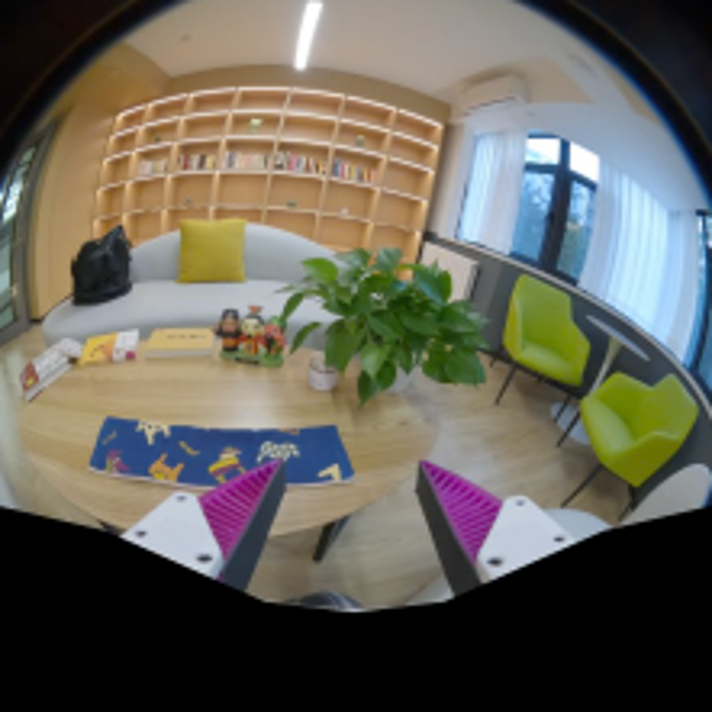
**Identify the one closer to the camera: the towel at column 220, row 446 or the spot at pixel column 517, row 169.**
towel at column 220, row 446

**How far into the scene is the table at column 188, row 391, counting from the camera? Answer in centimetres. Digits only.**
54.4

**Could you estimate how far the spot at pixel column 401, row 236 is from the camera? Answer in centimetres. Digits only.**
319.7

**How far does the camera sit from the spot at pixel column 314, row 162? Answer in centimetres. Digits only.**
246.4

**From the camera, how far is the spot at pixel column 391, row 520? Answer in centimetres. Digits only.**
86.2

